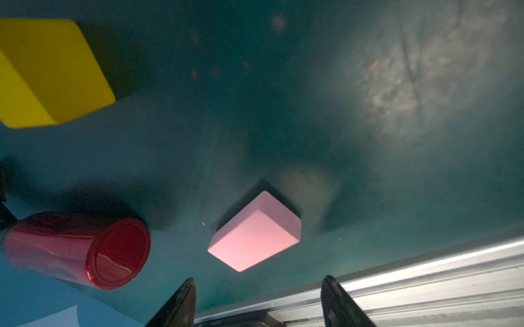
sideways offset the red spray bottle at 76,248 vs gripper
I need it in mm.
From here, 118 millimetres to the left.

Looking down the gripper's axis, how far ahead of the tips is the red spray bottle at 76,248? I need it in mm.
Estimated 30 millimetres.

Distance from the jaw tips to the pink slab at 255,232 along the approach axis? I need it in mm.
20 millimetres from the fingertips.

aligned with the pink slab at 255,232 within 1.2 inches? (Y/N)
Y

